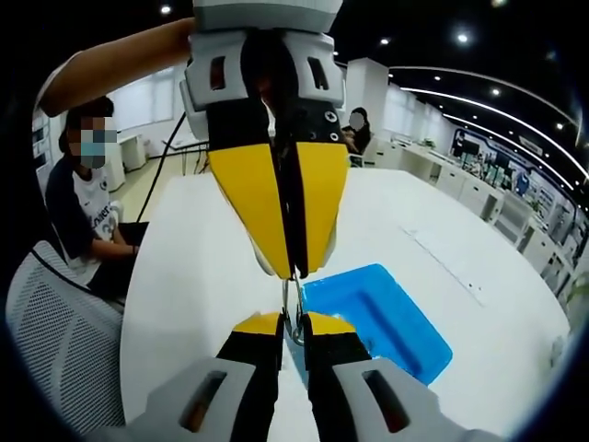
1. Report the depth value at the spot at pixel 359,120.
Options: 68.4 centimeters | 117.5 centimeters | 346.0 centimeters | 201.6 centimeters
201.6 centimeters
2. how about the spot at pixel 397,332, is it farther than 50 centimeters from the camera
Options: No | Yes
No
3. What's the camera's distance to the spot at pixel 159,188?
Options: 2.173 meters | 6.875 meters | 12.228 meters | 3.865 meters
2.173 meters
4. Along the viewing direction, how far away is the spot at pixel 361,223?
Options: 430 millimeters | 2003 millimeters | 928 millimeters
430 millimeters
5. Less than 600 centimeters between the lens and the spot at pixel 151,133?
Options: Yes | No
Yes
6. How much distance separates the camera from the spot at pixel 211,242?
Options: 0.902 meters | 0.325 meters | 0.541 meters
0.325 meters
